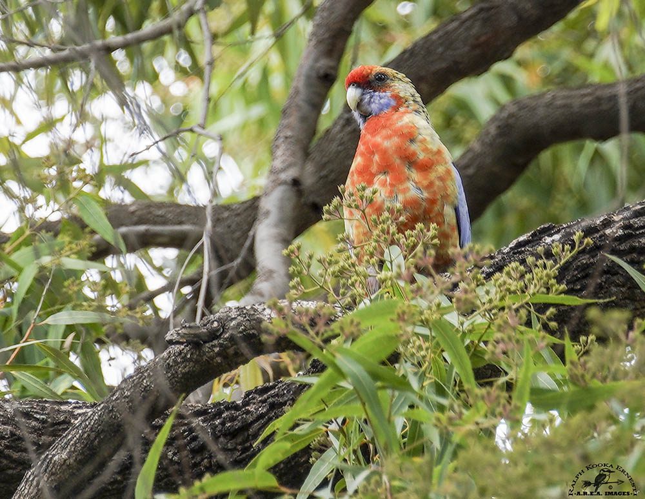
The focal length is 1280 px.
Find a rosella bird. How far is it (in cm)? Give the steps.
Location: (402, 162)
Endpoints: (364, 66), (445, 267)
Apparent span = √((445 - 364)² + (267 - 66)²) = 217 px
True span ≈ 21.2 cm
Distance from the camera = focal length × true span / apparent span = 1280 × 21.2 / 217 = 125.1 cm
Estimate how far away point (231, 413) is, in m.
1.00
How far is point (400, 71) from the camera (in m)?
1.39
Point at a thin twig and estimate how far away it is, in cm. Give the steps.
Location: (209, 234)
Endpoints: (197, 321), (220, 137)
Apparent span = √((220 - 197)² + (321 - 137)²) = 185 px
True span ≈ 14.3 cm
Distance from the camera = focal length × true span / apparent span = 1280 × 14.3 / 185 = 98.9 cm
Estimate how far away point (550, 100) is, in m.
1.38
